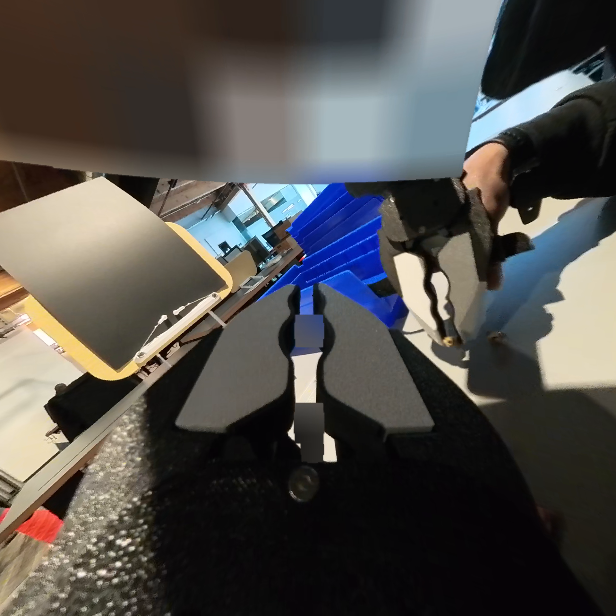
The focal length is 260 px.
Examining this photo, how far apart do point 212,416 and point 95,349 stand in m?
0.573

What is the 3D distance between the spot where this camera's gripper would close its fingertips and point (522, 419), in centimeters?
16.5

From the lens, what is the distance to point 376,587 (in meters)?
0.038

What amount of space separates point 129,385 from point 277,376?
3.093 m

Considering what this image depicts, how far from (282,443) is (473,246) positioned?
25.7 centimetres

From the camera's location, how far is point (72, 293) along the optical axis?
0.508 meters

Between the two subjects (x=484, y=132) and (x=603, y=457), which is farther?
(x=484, y=132)

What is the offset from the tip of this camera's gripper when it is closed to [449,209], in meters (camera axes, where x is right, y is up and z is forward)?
(0.116, 0.069, 0.067)

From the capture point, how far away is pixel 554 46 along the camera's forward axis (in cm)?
19.4

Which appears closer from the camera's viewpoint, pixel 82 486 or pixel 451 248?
pixel 82 486

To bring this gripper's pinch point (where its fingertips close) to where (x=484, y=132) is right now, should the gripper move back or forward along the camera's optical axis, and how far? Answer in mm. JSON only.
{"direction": "forward", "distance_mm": 648}

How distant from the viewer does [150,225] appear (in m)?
0.616

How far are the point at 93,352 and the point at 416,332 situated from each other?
568mm

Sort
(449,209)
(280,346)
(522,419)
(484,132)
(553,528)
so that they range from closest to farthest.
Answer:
(280,346) < (553,528) < (522,419) < (449,209) < (484,132)

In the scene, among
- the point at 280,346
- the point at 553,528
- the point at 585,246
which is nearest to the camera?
the point at 280,346

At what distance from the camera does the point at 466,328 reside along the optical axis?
21.6 cm

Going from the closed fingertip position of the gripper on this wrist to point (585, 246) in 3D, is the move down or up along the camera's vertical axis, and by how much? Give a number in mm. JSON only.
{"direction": "up", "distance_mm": 50}

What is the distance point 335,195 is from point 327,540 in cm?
71.7

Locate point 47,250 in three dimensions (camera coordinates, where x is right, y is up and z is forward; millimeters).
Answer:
(-531, 117, 527)

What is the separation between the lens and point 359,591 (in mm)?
38

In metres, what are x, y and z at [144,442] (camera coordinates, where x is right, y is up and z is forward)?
(-0.038, -0.031, 0.059)

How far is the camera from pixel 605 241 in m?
0.244

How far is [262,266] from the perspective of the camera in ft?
9.595

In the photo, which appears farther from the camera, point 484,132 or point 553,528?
point 484,132

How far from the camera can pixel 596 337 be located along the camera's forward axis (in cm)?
18.1

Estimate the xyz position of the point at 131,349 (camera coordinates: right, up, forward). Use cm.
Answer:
(-35.2, -8.3, 51.3)
